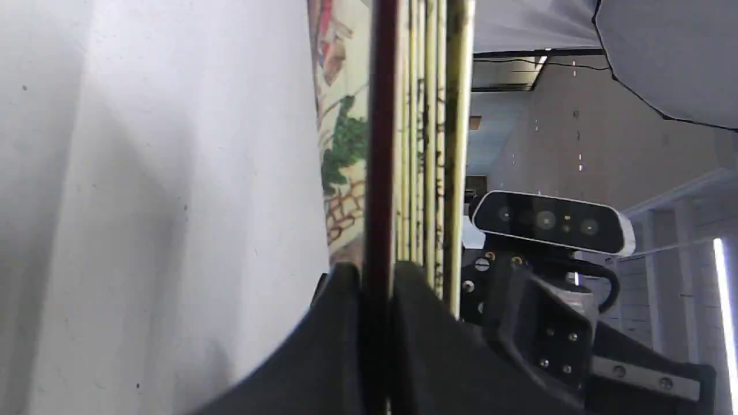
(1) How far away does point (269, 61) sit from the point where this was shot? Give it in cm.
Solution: 38.7
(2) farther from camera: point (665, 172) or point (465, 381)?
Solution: point (665, 172)
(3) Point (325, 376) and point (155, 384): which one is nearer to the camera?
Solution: point (325, 376)
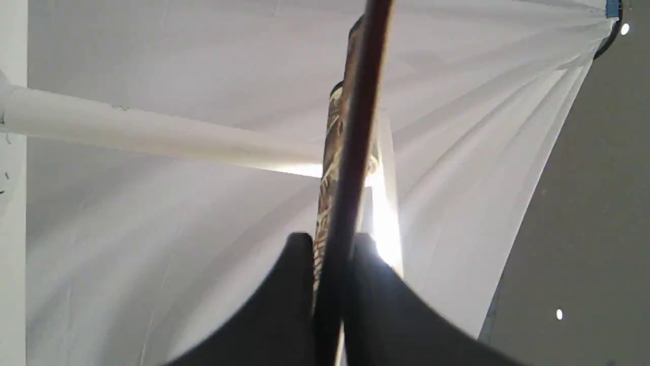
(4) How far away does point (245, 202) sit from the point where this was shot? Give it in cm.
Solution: 122.2
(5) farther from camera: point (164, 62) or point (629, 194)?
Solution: point (629, 194)
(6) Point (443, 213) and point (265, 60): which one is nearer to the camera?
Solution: point (265, 60)
